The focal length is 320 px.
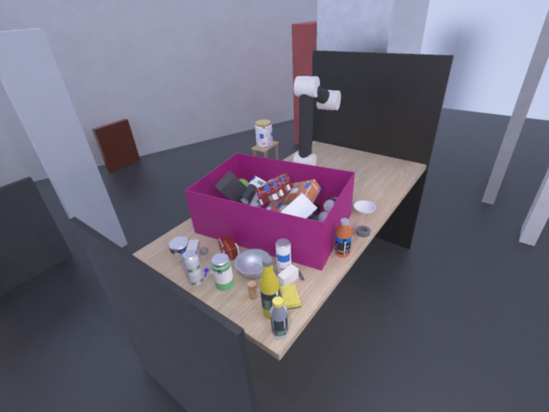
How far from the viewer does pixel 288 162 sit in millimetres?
1489

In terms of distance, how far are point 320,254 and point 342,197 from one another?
0.830 feet

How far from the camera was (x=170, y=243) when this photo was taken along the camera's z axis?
132.2 centimetres

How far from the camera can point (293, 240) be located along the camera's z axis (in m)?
1.18

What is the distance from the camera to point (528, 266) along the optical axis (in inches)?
79.19

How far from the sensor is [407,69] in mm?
1690

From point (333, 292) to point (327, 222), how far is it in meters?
0.94

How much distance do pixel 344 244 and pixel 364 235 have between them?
0.17m

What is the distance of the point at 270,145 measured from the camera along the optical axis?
5.467 ft

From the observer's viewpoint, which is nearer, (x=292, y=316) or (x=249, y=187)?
(x=292, y=316)

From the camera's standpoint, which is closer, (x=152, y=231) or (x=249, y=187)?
(x=249, y=187)

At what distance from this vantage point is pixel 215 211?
1.29 m

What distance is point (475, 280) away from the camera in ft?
6.36

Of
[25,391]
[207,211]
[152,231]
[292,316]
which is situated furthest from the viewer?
[152,231]

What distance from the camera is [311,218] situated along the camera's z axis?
4.347ft

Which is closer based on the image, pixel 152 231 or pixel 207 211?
pixel 207 211

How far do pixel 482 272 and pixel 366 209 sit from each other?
106.7cm

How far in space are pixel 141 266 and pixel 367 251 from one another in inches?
66.06

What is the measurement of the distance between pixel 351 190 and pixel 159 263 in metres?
0.85

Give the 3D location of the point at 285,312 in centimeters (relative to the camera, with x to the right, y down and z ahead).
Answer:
(3.2, 30.5, 91.1)

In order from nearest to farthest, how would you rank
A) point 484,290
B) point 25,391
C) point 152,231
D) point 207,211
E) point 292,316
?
1. point 292,316
2. point 207,211
3. point 25,391
4. point 484,290
5. point 152,231

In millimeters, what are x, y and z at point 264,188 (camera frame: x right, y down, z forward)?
(-39, -68, 1245)

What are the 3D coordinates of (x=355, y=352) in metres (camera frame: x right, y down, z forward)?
(0.406, 0.731, 1.591)
